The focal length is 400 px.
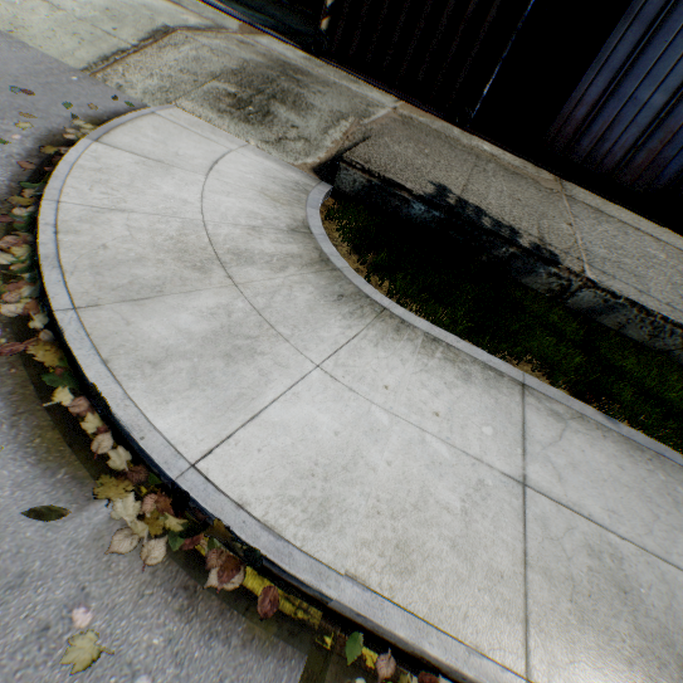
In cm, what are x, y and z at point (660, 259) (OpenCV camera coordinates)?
(615, -158, 797)

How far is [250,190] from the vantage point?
5.31 meters

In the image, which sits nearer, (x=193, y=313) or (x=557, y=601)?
(x=557, y=601)

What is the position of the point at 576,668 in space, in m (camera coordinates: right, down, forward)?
(1.40, 1.96, 2.44)

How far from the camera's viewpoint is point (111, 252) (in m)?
3.57

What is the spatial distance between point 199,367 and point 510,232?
5076 millimetres

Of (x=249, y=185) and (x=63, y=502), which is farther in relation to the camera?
(x=249, y=185)

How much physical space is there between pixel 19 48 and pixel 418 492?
29.7 ft

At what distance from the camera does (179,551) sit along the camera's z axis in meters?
2.31

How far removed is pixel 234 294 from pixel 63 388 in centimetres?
156

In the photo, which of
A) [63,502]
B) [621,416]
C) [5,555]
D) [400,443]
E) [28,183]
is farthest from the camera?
[621,416]

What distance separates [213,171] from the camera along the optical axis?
5321 mm

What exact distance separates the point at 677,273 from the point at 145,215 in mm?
8976

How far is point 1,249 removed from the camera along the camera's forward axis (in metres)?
3.40

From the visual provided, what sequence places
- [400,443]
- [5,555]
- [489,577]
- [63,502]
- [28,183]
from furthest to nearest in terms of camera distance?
[28,183] → [400,443] → [489,577] → [63,502] → [5,555]

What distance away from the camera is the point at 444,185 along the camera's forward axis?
6.64m

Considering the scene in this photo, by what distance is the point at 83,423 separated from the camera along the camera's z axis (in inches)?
103

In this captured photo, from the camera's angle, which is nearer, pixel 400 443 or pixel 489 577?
pixel 489 577

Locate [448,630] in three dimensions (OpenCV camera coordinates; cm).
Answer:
(61, 167, 234)

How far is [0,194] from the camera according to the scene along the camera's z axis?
3.89 meters

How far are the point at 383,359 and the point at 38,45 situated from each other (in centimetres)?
818

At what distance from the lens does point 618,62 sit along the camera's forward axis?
914 cm

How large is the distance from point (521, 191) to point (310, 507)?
25.4 feet
